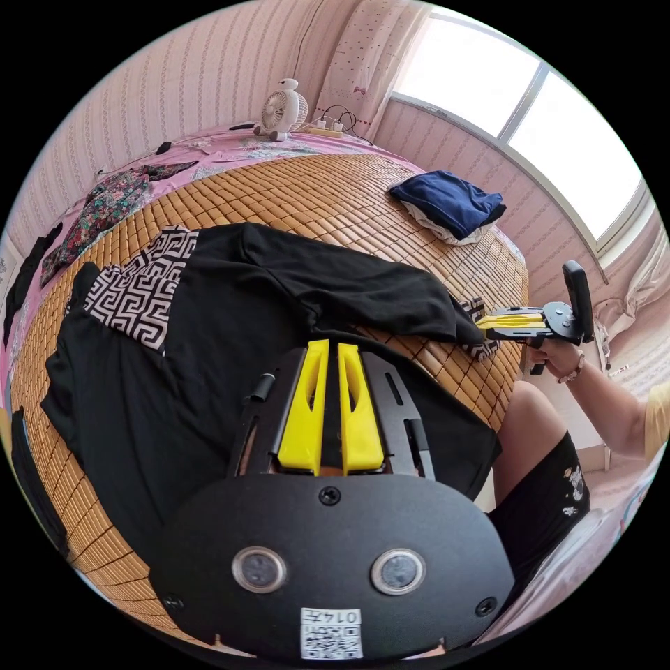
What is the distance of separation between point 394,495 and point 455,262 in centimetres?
51.9

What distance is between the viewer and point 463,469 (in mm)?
200

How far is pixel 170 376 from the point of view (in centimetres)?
18.3

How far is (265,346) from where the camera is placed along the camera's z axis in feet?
0.74

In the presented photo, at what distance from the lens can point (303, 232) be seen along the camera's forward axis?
0.33m

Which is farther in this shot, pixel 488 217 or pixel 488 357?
pixel 488 217

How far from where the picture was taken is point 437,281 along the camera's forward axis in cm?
32.2

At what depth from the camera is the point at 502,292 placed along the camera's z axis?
429 millimetres

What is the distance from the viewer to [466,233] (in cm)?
37.3

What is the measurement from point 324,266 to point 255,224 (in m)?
0.15

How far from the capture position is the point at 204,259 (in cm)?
25.6

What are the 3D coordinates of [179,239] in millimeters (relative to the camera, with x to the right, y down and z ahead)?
(-284, -184, 256)

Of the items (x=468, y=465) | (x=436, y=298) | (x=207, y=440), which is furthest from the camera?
(x=436, y=298)

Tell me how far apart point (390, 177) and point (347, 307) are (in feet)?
2.28

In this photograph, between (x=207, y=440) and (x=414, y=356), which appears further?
(x=414, y=356)

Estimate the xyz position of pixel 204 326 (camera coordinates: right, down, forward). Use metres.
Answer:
(-0.171, -0.019, 0.218)

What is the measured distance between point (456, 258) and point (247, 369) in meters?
0.52

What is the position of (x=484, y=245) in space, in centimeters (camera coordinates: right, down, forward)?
(51.6, -34.1, 52.8)

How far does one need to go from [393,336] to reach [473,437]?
194 mm

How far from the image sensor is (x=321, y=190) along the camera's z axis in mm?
421

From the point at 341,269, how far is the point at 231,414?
0.26m

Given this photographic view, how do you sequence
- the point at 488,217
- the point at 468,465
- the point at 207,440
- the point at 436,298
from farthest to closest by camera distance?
the point at 488,217, the point at 436,298, the point at 468,465, the point at 207,440
